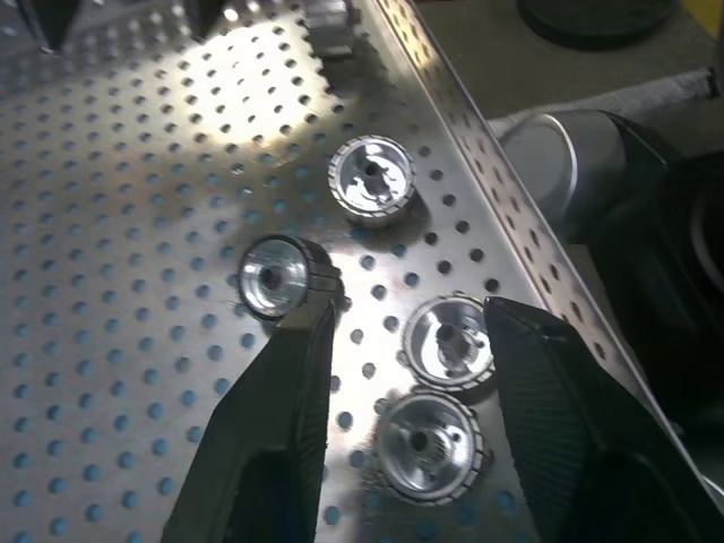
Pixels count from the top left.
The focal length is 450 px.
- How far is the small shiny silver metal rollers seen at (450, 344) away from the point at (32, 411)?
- 18.7 cm.
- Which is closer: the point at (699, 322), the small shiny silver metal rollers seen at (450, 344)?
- The small shiny silver metal rollers seen at (450, 344).
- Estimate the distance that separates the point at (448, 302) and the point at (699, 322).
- 14.6 cm.
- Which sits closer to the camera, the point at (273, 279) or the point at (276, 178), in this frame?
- The point at (273, 279).
